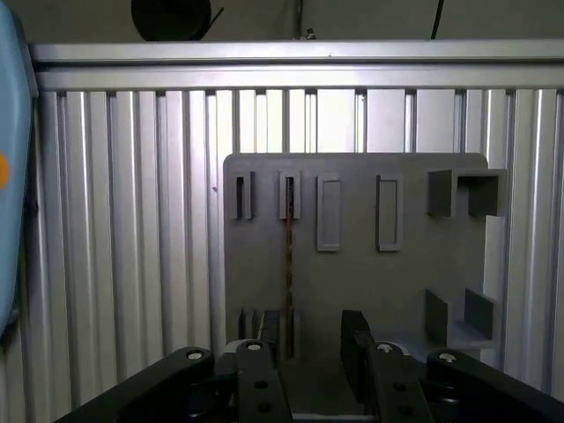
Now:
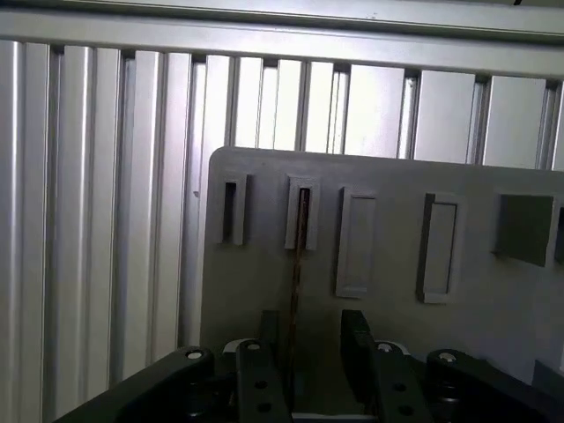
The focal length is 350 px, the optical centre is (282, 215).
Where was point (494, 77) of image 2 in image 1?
[418, 90]
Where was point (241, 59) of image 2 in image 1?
[240, 91]
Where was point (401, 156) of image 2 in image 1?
[357, 150]
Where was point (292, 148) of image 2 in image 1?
[280, 151]
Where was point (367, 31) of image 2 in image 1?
[326, 64]
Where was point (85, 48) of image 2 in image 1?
[130, 92]
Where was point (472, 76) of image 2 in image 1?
[403, 90]
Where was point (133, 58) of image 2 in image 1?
[164, 96]
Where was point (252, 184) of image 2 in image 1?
[254, 177]
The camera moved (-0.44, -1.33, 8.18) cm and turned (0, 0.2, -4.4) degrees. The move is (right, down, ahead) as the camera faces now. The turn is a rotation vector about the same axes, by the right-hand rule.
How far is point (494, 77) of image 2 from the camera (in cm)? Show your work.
In image 1: (418, 90)
Lens distortion: small
Without the rotation = (418, 90) rotated by (0, -0.2, 4.4) degrees = (426, 101)
Disparity in x = 426 - 494 = -68 px
Pixels from centre = 426 - 282 = 144 px
Depth = (focal length · move right - pixels from centre · move ahead) / disparity = (350 · (-0.44) - 144 · 8.18) / (-68) = (-154 - 1177.92) / (-68) = -1331.92 / (-68) = 19.6 cm
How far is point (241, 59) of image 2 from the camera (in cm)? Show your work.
In image 1: (240, 91)
Lens distortion: small
Without the rotation = (240, 91) rotated by (0, -0.2, 4.4) degrees = (248, 88)
Disparity in y = 88 - 59 = 29 px
Pixels from centre = 88 - 215 = -127 px
Depth = (focal length · move down - pixels from centre · move ahead) / disparity = (350 · (-1.33) - (-127) · 8.18) / 29 = (-465.5 - (-1038.86)) / 29 = 573.36 / 29 = 19.8 cm
